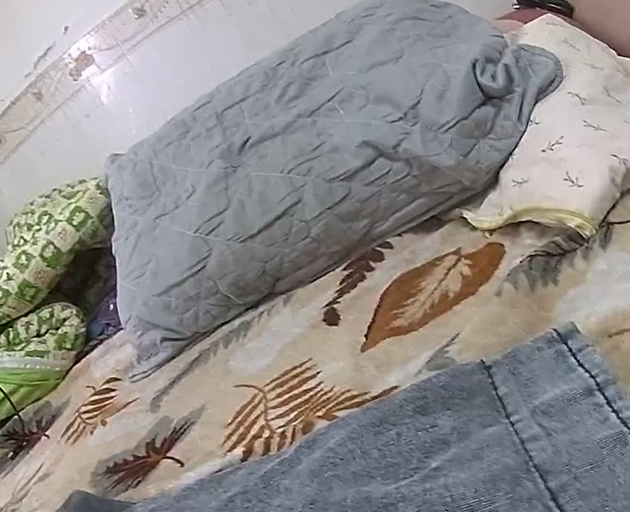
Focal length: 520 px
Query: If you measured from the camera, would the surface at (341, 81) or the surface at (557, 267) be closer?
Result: the surface at (557, 267)
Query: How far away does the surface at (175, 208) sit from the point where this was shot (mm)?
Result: 703 millimeters
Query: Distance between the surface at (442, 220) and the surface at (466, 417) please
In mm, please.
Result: 370 millimeters
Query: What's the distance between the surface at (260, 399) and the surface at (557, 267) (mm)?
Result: 285 millimeters
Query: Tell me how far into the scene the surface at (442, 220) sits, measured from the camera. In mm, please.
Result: 605 millimeters
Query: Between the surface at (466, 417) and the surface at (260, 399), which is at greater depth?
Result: the surface at (260, 399)
